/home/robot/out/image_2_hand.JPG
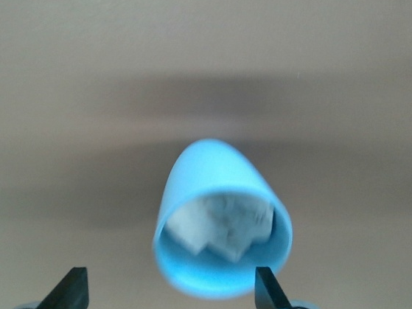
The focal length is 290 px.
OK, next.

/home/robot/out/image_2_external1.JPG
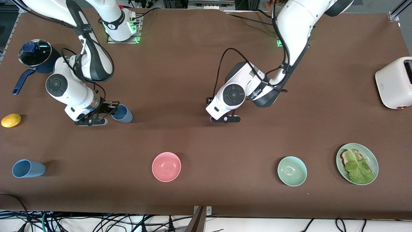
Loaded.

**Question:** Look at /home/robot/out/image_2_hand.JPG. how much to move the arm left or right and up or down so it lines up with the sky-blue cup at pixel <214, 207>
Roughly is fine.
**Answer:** Jog 3 centimetres to the right and 3 centimetres up.

